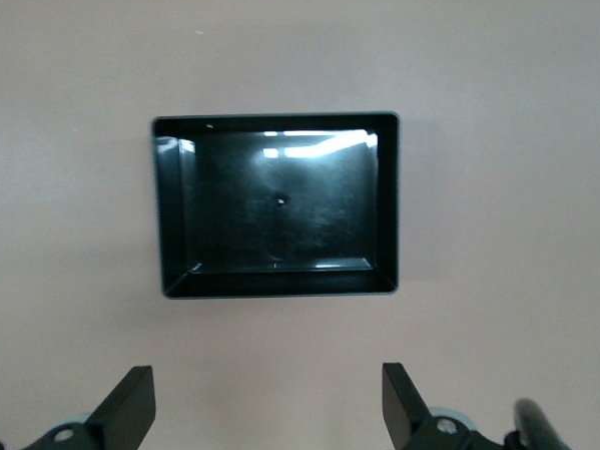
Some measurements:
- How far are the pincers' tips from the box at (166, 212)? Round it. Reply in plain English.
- About 17 inches from the box at (166, 212).
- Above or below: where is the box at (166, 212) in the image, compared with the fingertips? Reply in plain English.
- The box at (166, 212) appears above the fingertips in the image.
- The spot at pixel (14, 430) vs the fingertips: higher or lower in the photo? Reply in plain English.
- In the photo, the spot at pixel (14, 430) appears lower than the fingertips.
